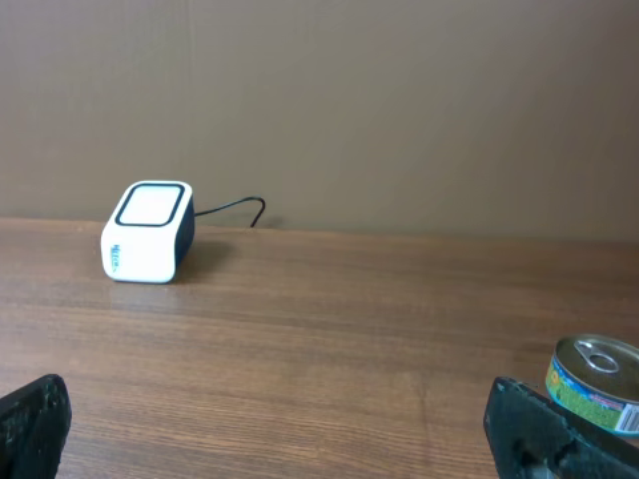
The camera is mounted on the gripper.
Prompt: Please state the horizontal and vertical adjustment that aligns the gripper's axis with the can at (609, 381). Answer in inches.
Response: 9.3 in to the right, 5.8 in down

